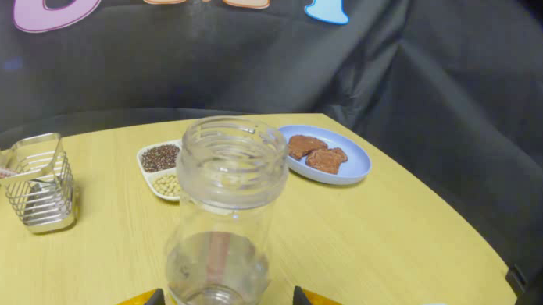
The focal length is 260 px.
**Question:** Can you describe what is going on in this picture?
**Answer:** A clear jar stands near the camera on a light wooden table, with the tips of a gripper showing at the bottom edge. Behind it are a small wire basket, a white divided dish with small dry pieces in it, and a pale blue plate holding brown pieces of food. A dark cloth with colourful cut-out shapes hangs at the back.

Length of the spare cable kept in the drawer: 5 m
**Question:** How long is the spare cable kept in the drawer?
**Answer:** The spare cable is 5 m long.

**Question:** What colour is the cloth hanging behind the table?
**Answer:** The cloth behind the table is black.

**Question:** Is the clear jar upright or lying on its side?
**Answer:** Upright.

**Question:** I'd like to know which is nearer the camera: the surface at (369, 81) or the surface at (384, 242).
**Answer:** The surface at (384, 242)

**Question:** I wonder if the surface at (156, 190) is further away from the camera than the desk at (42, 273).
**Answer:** Yes

